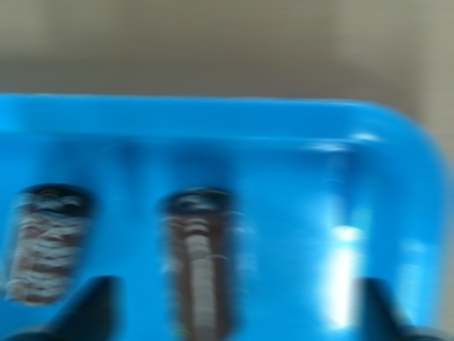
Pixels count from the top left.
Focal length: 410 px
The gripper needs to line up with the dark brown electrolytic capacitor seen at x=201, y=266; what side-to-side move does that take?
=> Left: 0.014 m.
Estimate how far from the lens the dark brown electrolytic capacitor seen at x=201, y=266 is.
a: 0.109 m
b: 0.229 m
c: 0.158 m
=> c
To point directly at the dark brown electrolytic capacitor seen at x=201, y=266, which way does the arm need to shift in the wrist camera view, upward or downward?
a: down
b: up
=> b
